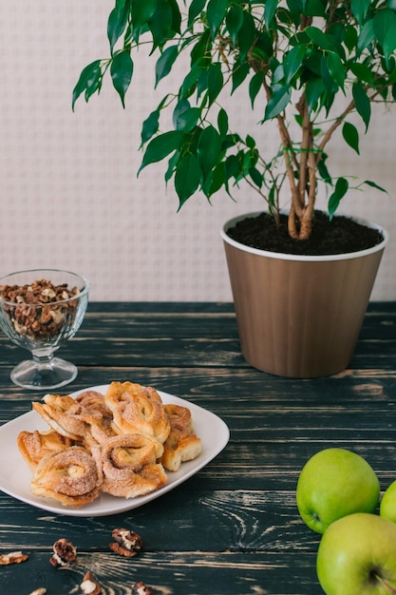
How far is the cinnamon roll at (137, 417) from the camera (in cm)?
96.9
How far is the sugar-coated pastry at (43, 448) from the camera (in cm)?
95.3
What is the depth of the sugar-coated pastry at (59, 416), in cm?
97.2
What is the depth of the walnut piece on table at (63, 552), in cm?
81.0
